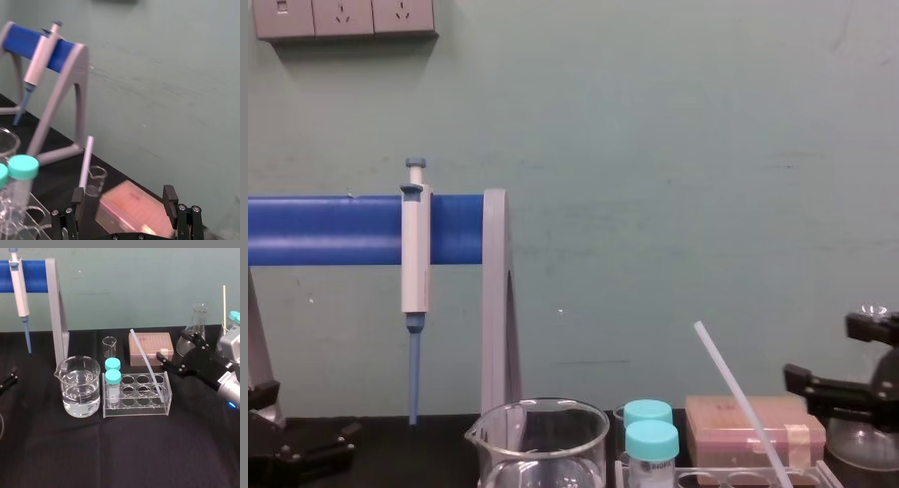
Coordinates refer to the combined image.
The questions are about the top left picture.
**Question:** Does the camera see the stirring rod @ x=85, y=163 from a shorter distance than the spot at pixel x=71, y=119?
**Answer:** Yes

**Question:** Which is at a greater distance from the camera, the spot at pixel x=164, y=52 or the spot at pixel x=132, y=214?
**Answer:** spot at pixel x=164, y=52

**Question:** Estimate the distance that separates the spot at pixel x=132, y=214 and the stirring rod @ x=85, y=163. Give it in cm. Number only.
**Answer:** 13.9

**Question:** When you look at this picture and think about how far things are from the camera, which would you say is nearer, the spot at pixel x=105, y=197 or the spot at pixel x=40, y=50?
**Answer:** spot at pixel x=105, y=197

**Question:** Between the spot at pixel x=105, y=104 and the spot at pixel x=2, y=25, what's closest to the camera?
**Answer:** spot at pixel x=105, y=104

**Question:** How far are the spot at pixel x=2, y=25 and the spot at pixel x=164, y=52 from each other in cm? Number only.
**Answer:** 108.3

